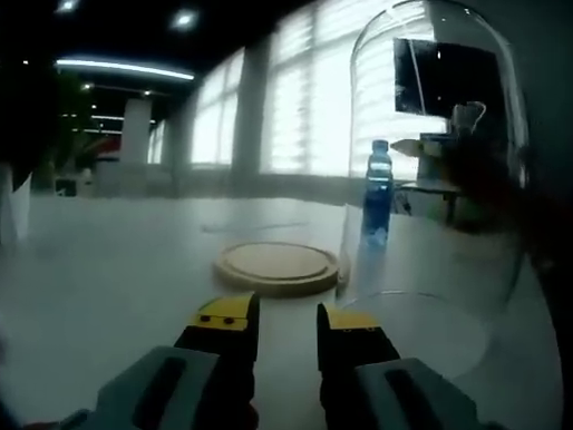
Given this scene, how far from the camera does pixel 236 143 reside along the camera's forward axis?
272.7 cm

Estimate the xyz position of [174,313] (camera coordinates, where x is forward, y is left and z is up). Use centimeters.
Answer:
(18.3, 10.1, -9.0)

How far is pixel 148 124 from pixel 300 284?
5.48 meters

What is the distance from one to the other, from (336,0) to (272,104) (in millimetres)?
1303

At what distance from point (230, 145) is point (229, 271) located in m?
2.82

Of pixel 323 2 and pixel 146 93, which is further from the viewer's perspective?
pixel 146 93

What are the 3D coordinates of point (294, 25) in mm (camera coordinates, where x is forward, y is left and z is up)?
(1954, -66, 2053)

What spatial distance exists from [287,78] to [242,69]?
1.06 m

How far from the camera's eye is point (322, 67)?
5.680 ft

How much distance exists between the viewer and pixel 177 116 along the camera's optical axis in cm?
442.1

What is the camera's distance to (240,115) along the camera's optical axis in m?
2.70

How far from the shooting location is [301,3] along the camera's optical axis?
185.5 cm

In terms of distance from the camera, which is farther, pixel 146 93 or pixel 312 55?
pixel 146 93

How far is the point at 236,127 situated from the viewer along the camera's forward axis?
2730 mm

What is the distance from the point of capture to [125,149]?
4.00m

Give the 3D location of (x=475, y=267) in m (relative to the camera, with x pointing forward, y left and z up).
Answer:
(0.296, -0.315, -0.098)

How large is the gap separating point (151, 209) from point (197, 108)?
386.3cm

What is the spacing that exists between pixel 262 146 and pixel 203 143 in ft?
5.35

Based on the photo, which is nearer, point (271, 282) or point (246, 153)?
point (271, 282)

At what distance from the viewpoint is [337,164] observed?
1689 millimetres

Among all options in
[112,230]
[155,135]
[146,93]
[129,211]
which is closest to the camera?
[112,230]

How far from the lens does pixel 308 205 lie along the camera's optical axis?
3.656 feet

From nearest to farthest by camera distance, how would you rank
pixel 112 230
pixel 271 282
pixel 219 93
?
1. pixel 271 282
2. pixel 112 230
3. pixel 219 93
